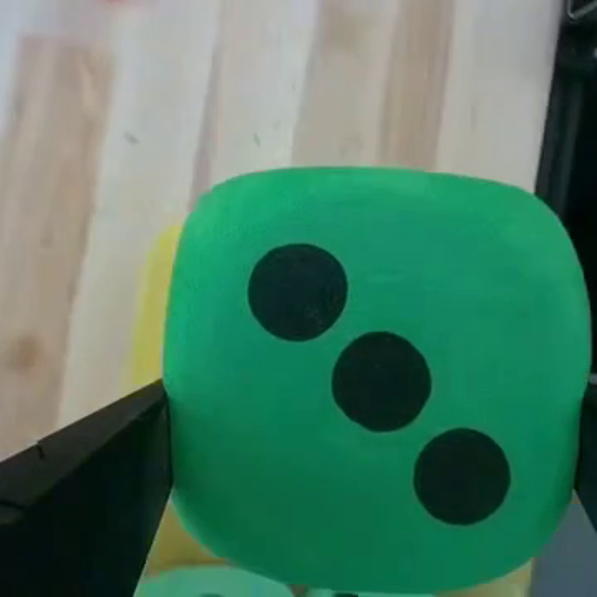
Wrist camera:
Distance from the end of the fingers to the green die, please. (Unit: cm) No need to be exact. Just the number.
2
